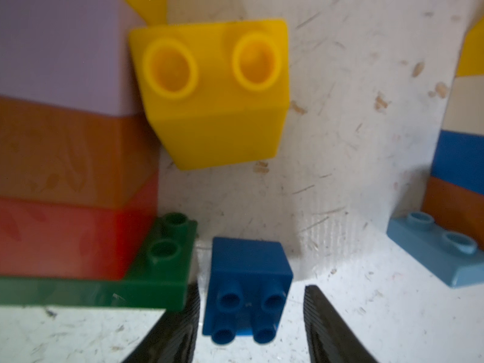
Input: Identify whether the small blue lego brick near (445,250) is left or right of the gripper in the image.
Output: Right.
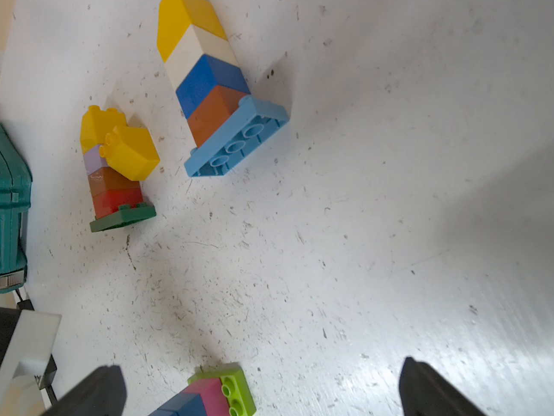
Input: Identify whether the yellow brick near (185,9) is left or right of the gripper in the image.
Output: Left.
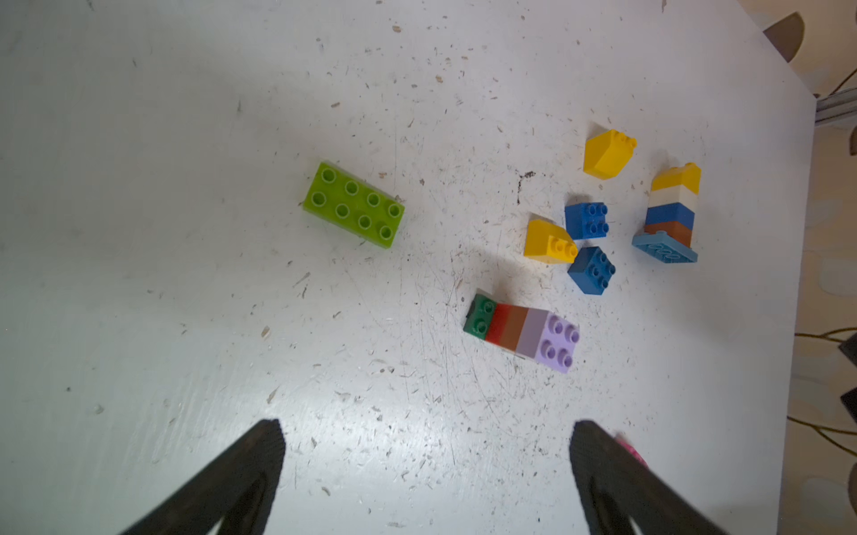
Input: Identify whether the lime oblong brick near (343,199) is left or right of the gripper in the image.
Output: Left.
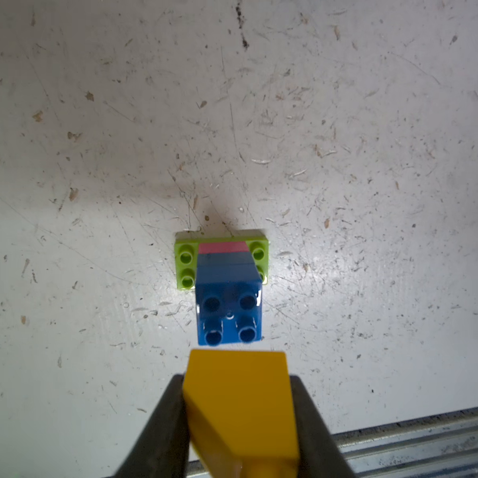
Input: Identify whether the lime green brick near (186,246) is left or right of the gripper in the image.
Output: Left.
